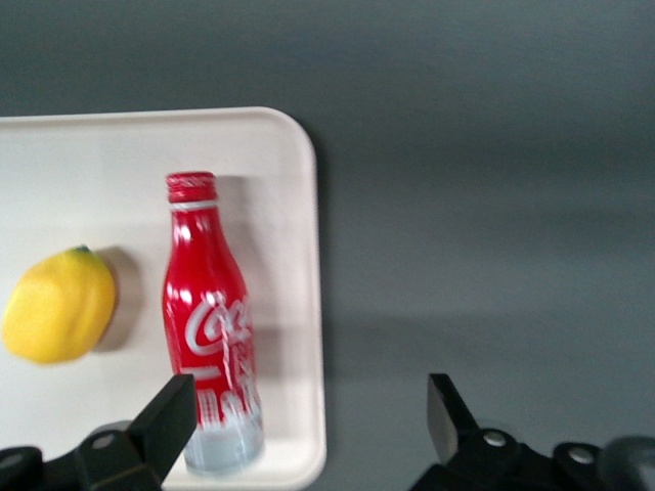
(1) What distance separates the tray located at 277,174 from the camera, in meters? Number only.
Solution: 0.259
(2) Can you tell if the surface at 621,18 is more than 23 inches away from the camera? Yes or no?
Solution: no
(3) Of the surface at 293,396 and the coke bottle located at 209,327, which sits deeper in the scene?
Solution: surface at 293,396
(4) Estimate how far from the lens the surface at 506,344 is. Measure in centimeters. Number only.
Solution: 27.1
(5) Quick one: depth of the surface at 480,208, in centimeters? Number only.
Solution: 25.9
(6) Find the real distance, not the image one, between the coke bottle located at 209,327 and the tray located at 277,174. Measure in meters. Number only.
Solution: 0.107
